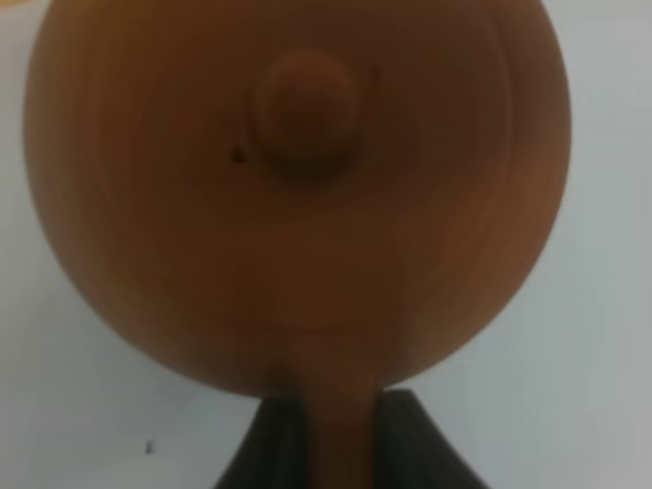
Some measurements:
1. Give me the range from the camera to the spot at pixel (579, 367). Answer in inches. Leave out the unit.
15.7
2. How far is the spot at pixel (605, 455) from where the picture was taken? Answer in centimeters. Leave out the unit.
43.0
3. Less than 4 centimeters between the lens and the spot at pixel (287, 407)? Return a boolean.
False
